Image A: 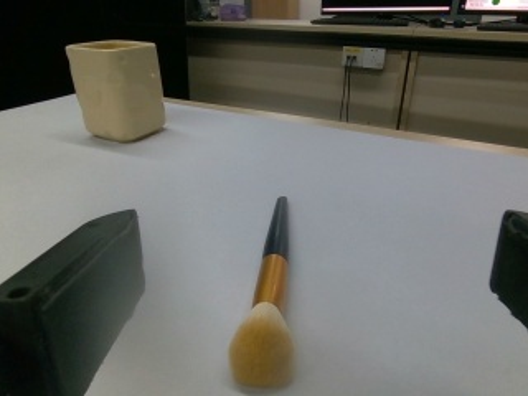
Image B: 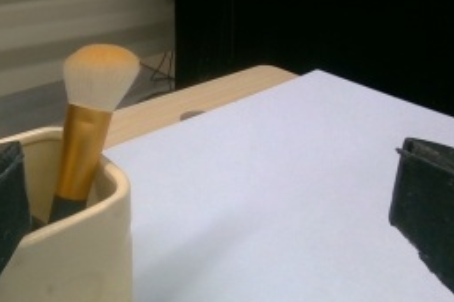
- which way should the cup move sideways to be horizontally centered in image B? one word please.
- Right.
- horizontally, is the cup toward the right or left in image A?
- Left.
